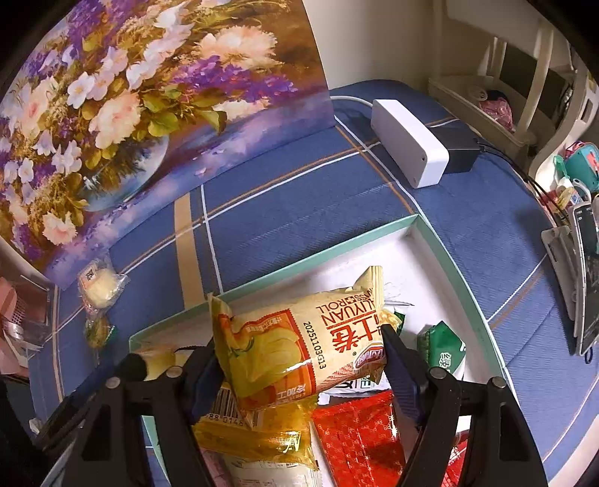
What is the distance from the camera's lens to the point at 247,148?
256 mm

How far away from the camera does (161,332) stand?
0.181 meters

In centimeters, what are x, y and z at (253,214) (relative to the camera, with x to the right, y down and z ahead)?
(-5.2, -5.1, 23.3)

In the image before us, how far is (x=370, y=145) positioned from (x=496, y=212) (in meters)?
0.167

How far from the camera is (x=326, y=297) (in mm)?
104

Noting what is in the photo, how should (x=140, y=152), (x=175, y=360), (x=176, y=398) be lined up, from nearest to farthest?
(x=176, y=398) → (x=175, y=360) → (x=140, y=152)

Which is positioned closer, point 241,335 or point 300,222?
point 241,335

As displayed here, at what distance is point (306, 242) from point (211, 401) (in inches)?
6.26

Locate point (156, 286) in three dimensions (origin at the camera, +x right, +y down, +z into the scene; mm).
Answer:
(-169, 26, 226)

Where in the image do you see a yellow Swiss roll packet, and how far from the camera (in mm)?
[300, 348], 86 mm

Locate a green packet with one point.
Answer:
(442, 348)

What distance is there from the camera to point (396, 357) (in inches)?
3.31

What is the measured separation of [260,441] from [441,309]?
162 millimetres

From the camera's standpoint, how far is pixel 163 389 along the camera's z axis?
59 millimetres

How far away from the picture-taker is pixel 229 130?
0.229m

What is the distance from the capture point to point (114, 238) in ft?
0.876

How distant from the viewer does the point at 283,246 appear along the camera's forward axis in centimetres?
21.2

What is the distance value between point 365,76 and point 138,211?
0.438 m

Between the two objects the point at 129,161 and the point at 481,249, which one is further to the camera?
the point at 129,161
